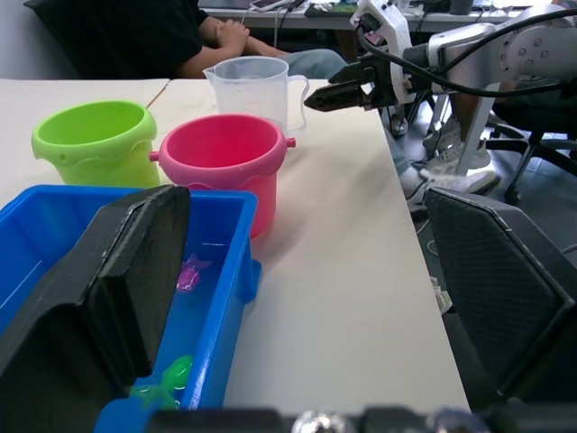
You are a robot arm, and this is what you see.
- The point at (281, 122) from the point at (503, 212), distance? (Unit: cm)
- Approx. 40.2 cm.
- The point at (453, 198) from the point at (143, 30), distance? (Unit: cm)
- Approx. 100.5 cm.
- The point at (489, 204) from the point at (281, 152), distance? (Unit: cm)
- Approx. 23.8 cm.
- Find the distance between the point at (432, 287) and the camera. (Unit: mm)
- Approx. 297 mm.
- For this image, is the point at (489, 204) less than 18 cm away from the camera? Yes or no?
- Yes.
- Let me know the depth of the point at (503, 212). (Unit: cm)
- Approx. 7.2 cm.
